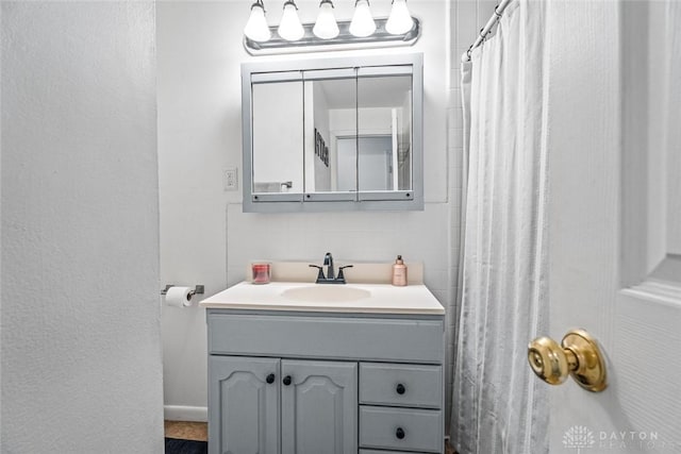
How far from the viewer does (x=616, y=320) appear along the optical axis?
313mm

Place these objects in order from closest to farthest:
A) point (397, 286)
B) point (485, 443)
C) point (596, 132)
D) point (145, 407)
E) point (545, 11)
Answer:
point (596, 132) → point (145, 407) → point (545, 11) → point (485, 443) → point (397, 286)

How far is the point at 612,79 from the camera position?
315 millimetres

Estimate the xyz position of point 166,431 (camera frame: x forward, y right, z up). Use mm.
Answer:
(1646, -903, -1060)

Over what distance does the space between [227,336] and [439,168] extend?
1.22 meters

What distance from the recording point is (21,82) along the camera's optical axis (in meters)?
0.32

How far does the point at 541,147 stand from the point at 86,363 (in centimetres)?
106

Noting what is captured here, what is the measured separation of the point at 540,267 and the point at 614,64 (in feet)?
2.09

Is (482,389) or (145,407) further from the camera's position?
(482,389)

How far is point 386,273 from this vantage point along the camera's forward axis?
1.57m

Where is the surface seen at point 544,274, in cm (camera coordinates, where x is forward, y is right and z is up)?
(82, 53, -12)

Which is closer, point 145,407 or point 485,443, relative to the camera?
point 145,407

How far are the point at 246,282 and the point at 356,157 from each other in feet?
2.78

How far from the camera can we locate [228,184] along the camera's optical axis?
5.51 feet

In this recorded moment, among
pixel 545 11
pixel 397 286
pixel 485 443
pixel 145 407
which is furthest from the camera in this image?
pixel 397 286

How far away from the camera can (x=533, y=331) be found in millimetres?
858

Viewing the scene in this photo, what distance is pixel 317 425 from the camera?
117 centimetres

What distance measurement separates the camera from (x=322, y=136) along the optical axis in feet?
5.20

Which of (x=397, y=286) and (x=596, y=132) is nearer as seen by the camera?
(x=596, y=132)

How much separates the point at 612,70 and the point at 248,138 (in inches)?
59.3

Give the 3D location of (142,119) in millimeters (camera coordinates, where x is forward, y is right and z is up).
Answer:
(505, -316, 171)

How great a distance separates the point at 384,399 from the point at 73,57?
1223mm

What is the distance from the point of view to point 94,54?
414 millimetres
